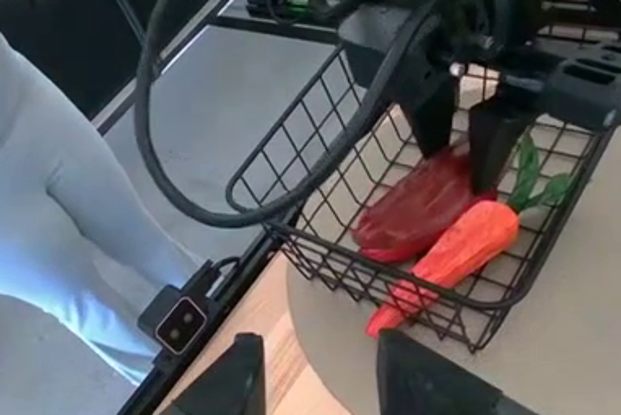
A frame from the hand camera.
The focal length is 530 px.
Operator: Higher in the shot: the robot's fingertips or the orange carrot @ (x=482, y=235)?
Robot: the orange carrot @ (x=482, y=235)
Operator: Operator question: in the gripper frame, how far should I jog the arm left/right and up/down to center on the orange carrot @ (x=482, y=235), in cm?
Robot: right by 15.3 and down by 5.7
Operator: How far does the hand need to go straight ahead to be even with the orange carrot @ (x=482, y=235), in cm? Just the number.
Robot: 29.2
